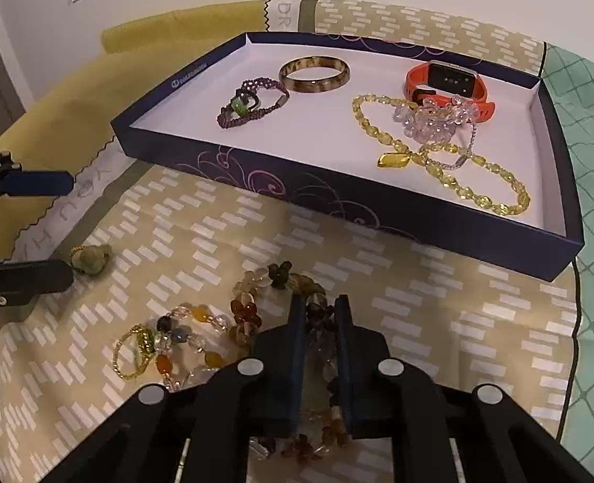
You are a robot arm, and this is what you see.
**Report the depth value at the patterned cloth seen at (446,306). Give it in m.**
Approximately 0.126 meters

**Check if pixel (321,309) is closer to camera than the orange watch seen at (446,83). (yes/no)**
Yes

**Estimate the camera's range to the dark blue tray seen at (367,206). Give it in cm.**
Approximately 14.5 centimeters

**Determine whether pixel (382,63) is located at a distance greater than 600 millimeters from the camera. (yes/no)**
No

